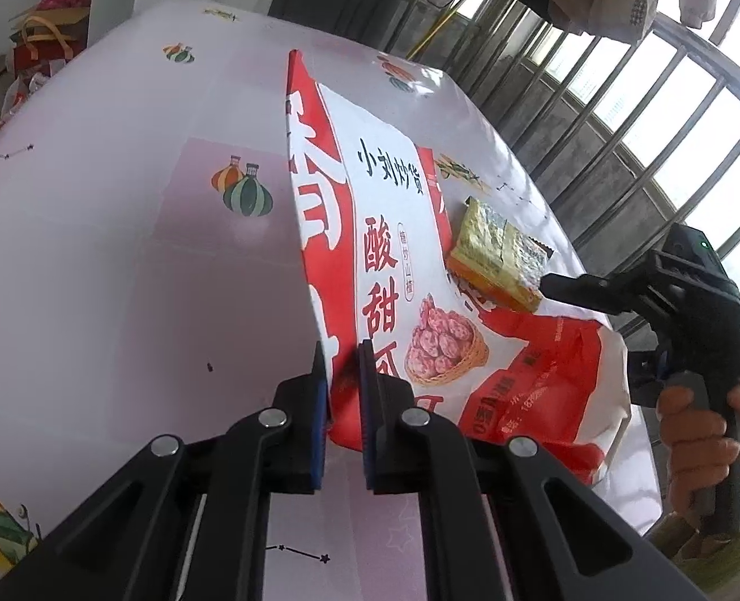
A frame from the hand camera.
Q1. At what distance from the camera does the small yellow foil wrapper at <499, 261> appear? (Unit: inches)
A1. Approximately 8.6 in

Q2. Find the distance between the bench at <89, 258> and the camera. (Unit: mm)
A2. Approximately 125 mm

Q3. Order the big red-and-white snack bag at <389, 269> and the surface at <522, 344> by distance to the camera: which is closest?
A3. The big red-and-white snack bag at <389, 269>

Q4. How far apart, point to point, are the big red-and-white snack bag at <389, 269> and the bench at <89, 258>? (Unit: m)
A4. Approximately 0.145 m

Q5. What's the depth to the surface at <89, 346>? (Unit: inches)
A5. Approximately 4.3 in

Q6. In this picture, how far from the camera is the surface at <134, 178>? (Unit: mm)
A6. Approximately 159 mm

